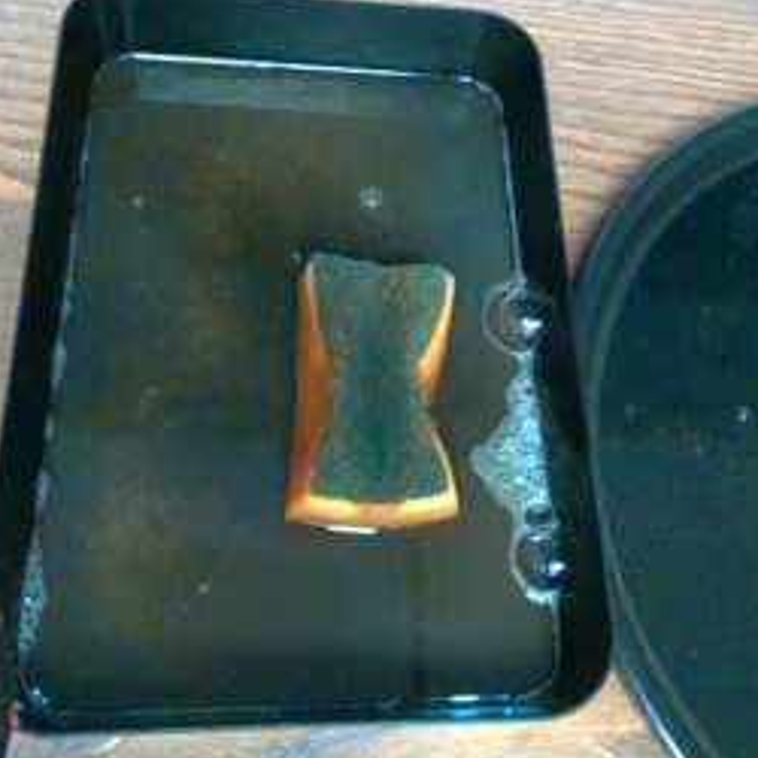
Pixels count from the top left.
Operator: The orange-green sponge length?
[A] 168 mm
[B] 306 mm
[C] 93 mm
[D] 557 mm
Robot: C
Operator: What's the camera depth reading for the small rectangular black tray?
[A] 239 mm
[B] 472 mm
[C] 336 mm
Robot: C
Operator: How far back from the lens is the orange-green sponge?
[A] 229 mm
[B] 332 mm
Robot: B
